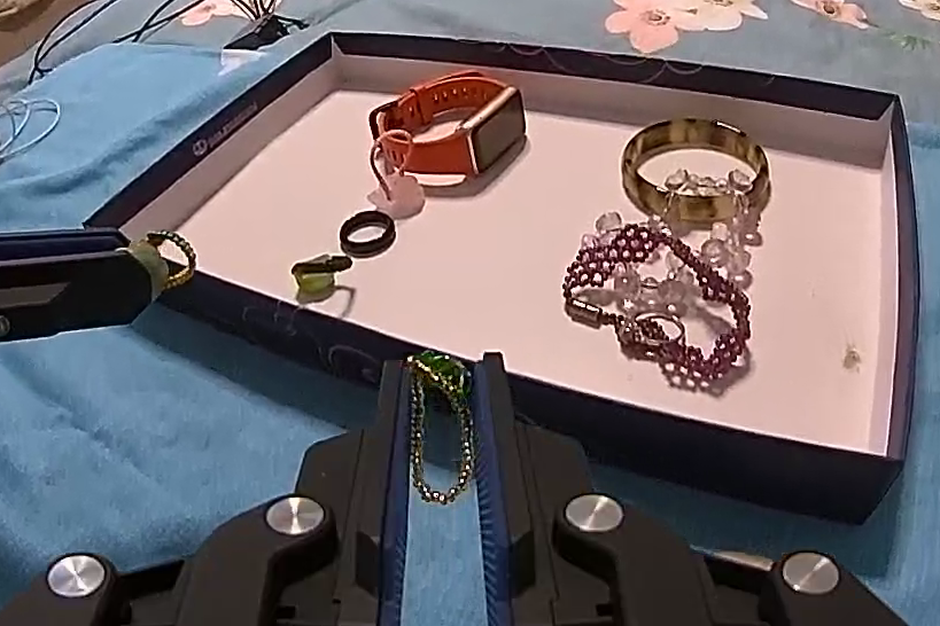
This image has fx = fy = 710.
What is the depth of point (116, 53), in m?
0.527
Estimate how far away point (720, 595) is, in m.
0.069
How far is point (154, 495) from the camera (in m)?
0.196
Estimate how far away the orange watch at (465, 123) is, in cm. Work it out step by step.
True span ~ 6.4 cm
Edge pixels: (385, 151), (522, 105)
Span in pixels = sqrt((522 - 385)**2 + (151 - 105)**2) = 145 px
Distance from the camera = focal length * true span / span in pixels = 710 * 6.4 / 145 = 31.3 cm
